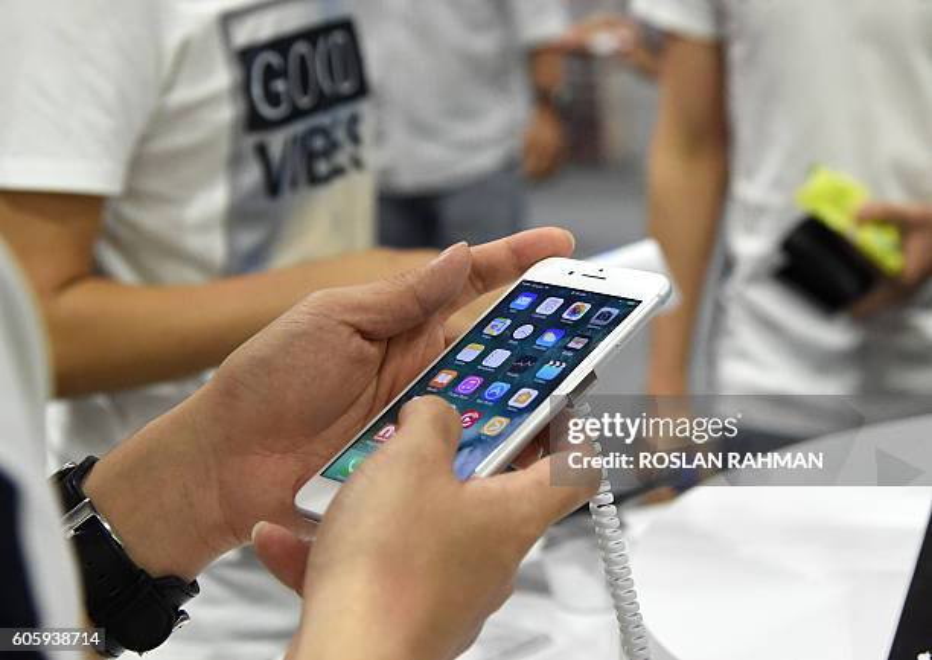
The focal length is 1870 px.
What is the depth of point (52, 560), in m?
0.492
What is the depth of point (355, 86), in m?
0.969
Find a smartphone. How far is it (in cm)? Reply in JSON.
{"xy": [515, 366], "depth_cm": 64.5}
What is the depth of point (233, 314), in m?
0.852
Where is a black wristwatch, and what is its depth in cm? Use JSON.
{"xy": [118, 575], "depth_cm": 69.0}
